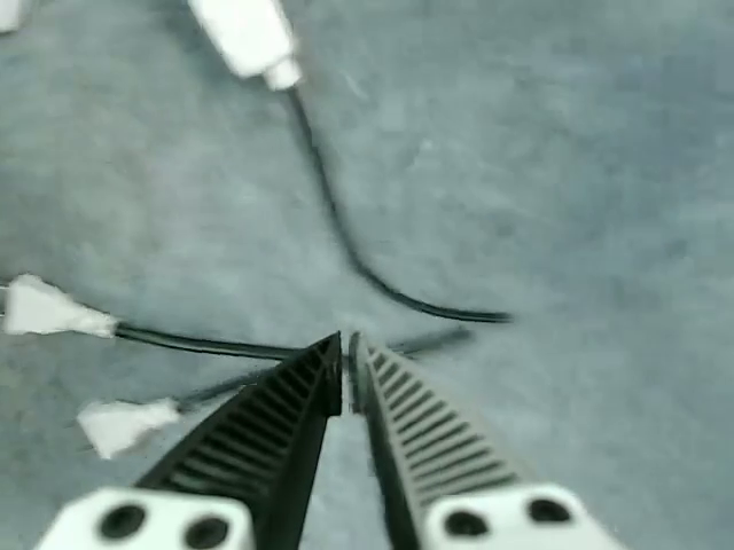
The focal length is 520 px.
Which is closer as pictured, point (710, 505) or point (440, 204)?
point (440, 204)

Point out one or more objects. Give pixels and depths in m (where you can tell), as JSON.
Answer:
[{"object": "white two-prong plug", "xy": [46, 311], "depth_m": 0.218}, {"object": "black cable", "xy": [208, 342]}]

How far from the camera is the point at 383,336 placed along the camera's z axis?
207 millimetres

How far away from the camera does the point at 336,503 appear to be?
0.778ft

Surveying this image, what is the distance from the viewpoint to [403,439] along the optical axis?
0.093 meters

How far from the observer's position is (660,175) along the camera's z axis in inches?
6.95

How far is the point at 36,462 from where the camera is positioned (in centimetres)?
24.8

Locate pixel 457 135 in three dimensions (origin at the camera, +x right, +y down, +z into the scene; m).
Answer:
(0.031, -0.048, 0.178)

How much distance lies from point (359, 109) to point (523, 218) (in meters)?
0.070

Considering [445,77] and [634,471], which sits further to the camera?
[634,471]

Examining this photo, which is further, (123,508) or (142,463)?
(142,463)

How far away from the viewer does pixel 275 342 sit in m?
0.212

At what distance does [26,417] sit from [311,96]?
197 mm

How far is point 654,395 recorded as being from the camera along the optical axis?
20.5 cm

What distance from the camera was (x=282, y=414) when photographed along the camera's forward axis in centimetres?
10.2

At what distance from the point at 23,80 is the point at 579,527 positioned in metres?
0.218

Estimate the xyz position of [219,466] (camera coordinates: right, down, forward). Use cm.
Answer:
(-2.5, 3.2, 8.7)

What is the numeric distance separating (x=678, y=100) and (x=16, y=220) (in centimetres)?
24.5
